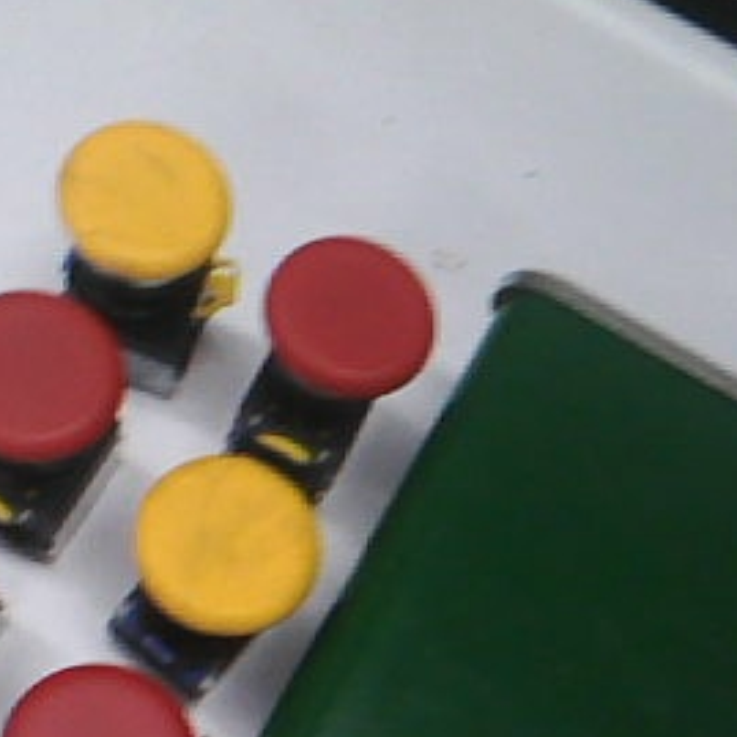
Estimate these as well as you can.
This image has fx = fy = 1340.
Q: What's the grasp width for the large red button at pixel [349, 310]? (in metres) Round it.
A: 0.04 metres
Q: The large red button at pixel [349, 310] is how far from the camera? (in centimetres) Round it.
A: 29 centimetres
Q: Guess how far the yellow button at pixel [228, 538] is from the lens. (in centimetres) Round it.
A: 27 centimetres
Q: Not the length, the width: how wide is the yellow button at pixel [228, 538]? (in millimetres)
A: 37 millimetres
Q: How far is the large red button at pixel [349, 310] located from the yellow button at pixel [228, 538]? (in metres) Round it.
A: 0.06 metres
